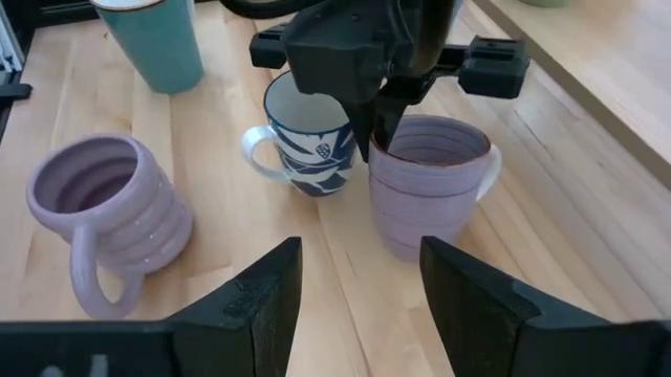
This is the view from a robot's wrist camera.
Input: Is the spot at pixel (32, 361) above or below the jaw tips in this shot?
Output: below
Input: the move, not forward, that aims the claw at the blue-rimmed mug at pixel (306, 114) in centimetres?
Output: left by 3.4 / up by 1.3
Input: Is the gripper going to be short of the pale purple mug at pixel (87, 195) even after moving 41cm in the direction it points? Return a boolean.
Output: false
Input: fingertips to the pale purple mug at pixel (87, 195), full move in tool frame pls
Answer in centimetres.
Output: left by 21.9 / down by 4.8 / forward by 17.0
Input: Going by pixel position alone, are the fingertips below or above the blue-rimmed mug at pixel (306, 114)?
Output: below
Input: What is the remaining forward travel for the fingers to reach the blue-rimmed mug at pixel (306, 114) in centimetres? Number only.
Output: 20.5
